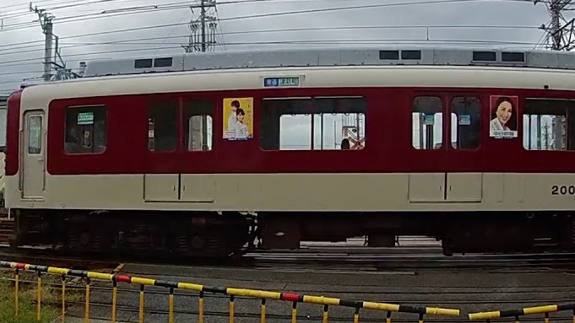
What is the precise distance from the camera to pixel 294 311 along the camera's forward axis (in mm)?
5703

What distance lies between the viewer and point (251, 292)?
5878 mm

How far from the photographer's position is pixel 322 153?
34.0 ft

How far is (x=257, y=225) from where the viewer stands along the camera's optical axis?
35.9ft

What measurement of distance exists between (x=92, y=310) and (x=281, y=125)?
14.3 feet

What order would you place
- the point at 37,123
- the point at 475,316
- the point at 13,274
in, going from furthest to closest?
the point at 37,123
the point at 13,274
the point at 475,316

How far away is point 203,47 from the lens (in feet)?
117

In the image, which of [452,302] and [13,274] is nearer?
[452,302]

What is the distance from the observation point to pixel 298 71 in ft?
34.2

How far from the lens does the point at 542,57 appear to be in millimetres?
11318

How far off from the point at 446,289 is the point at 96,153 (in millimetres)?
6139

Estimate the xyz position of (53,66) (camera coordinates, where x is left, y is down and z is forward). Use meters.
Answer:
(12.87, -5.25, 35.43)

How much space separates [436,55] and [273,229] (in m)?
3.99

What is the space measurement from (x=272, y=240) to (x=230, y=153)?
166 centimetres

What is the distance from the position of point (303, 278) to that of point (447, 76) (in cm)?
393

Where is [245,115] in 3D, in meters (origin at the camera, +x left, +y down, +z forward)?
(0.68, -0.74, 10.40)

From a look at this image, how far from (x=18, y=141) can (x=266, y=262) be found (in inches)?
195

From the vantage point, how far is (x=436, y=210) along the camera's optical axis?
1031 centimetres

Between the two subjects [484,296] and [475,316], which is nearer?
[475,316]

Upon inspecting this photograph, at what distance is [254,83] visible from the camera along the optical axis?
1039 centimetres

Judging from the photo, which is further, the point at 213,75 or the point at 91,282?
the point at 213,75

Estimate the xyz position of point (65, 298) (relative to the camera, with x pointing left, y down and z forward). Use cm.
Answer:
(271, 168, 782)

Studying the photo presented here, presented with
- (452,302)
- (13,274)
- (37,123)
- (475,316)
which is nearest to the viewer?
(475,316)
